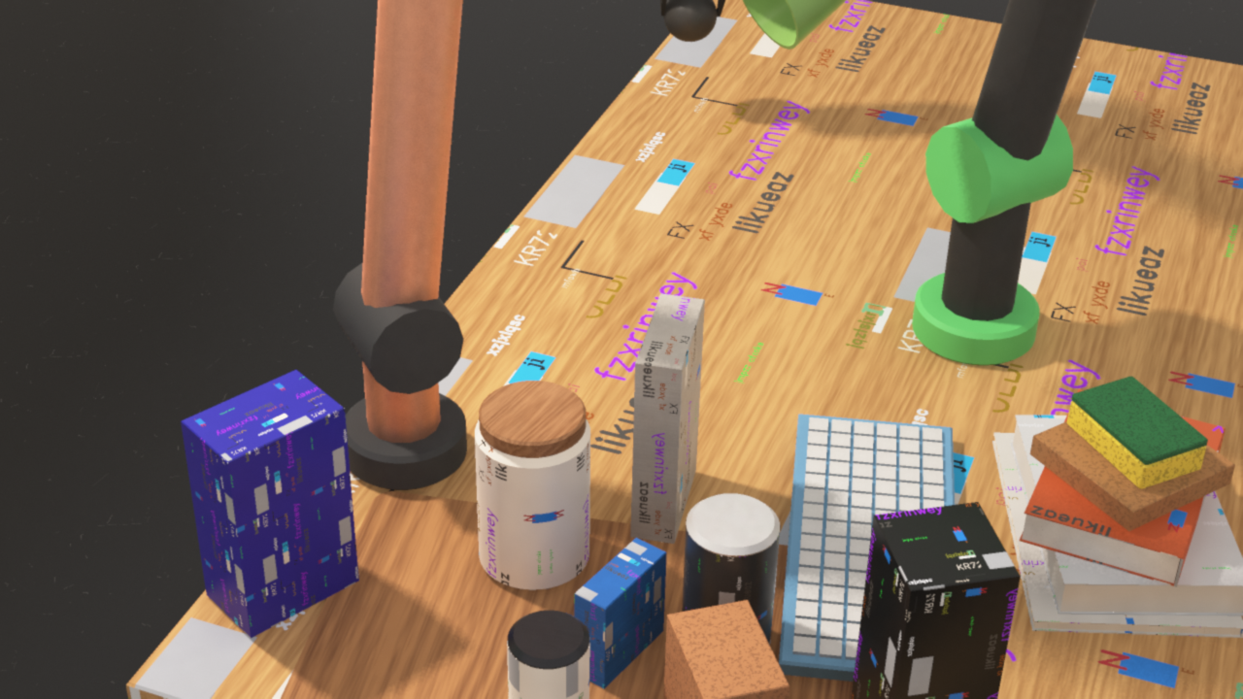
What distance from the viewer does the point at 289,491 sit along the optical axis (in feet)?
4.414

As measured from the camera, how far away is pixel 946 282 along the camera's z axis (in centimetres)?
169.6

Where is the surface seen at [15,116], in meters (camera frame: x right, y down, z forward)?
(-1.269, -0.487, 3.942)

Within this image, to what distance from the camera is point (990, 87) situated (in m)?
1.561

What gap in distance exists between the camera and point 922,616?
3.812ft

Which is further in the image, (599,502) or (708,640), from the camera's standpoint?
(599,502)

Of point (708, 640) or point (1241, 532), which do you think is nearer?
point (708, 640)

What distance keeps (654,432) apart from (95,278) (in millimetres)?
2261

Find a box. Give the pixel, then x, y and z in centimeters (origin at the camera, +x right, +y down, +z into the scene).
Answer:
(272,501), at (-24.8, 10.8, 133.8)

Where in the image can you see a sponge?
(1136, 432)

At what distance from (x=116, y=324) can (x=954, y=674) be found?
7.910 ft

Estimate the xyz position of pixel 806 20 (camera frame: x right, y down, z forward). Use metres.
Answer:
(0.144, -0.255, 1.464)

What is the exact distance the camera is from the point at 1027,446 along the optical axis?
1529 millimetres

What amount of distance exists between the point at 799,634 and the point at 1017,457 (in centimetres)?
29.4

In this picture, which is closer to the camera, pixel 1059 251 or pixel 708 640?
pixel 708 640

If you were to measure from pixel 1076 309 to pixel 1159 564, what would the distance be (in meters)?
0.424

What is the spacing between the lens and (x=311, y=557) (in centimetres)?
139.2

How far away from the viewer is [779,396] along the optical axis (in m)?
1.646

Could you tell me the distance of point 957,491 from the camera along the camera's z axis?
60.78 inches
